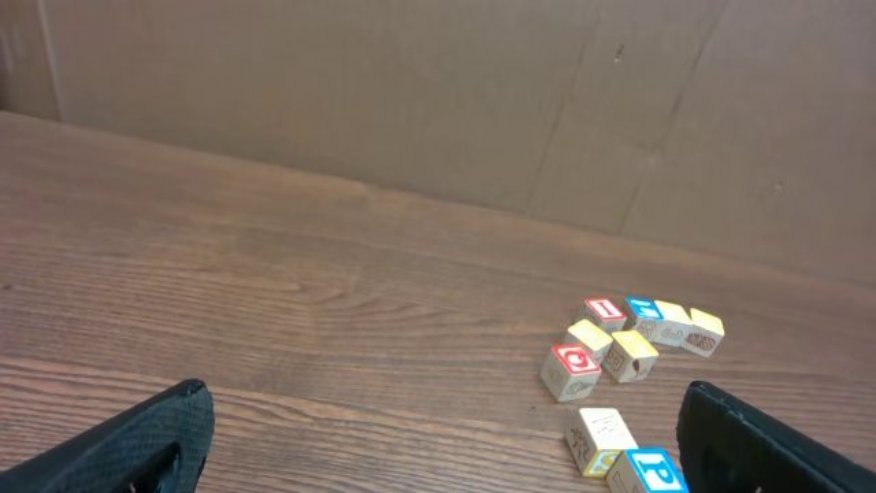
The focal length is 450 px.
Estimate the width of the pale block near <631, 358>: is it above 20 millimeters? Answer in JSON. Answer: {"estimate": true}
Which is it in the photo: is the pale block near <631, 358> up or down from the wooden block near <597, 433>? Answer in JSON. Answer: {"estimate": "up"}
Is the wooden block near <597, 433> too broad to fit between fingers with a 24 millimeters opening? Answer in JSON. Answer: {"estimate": true}
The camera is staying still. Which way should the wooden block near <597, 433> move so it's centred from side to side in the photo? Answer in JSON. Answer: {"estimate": "left"}
